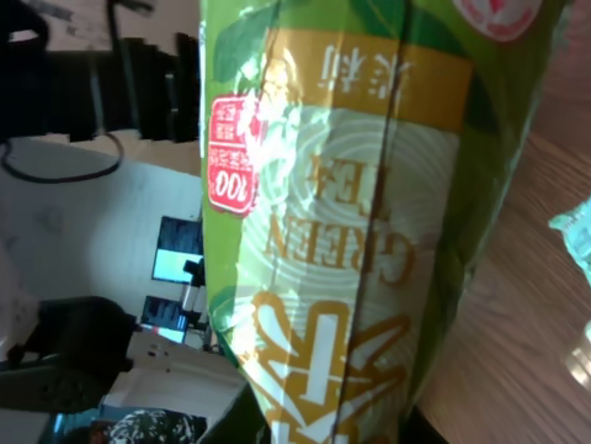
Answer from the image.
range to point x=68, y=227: 2.911 m
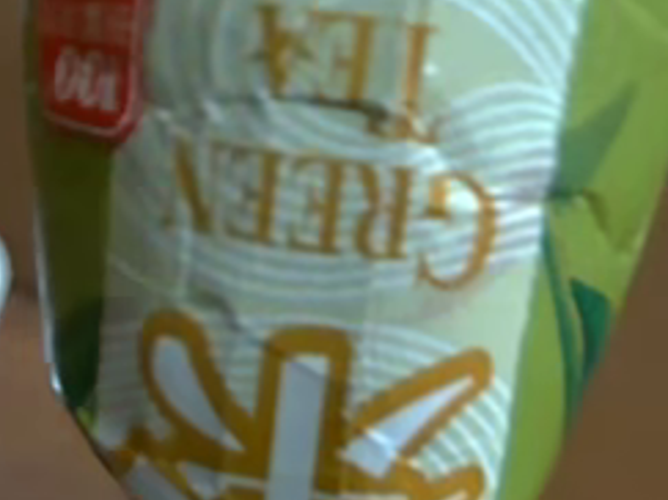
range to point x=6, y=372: 0.376 m
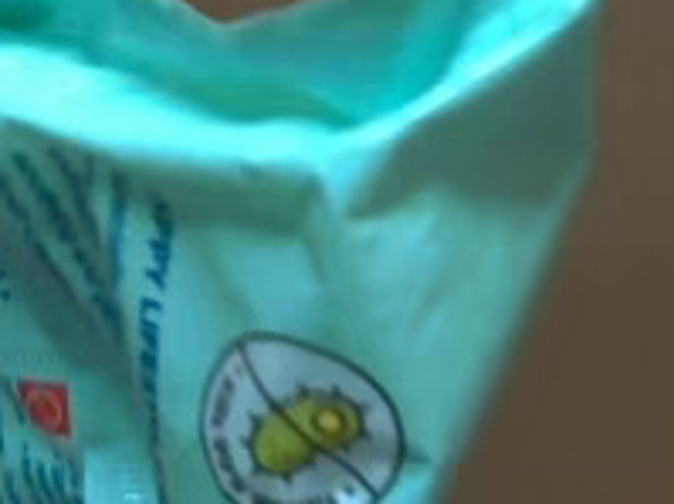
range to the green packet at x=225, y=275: 0.067 m
